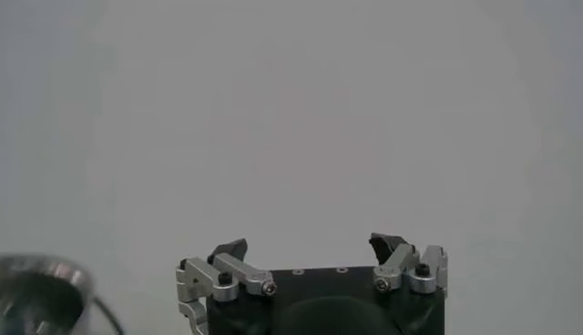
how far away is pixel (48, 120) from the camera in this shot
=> 18.2 inches
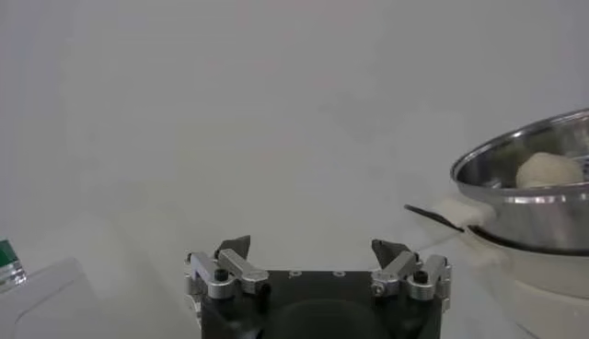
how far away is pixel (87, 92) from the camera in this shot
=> 27.0 inches
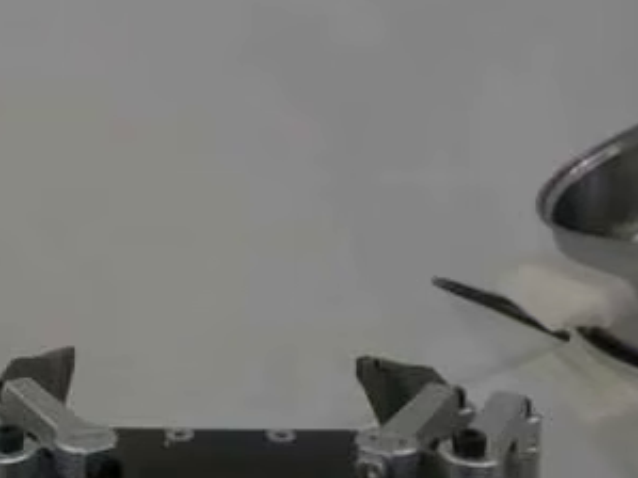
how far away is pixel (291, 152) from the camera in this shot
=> 26.7 inches
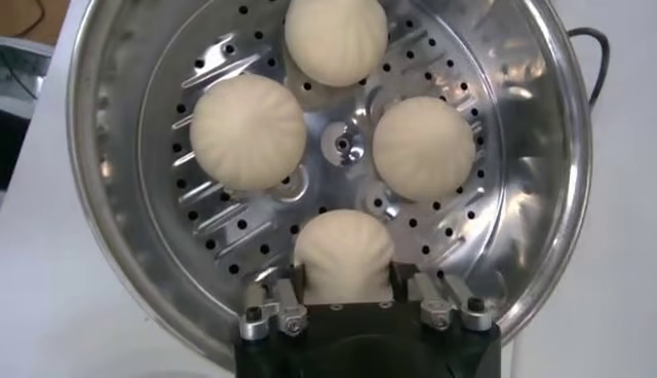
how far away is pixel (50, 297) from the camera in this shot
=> 13.3 inches
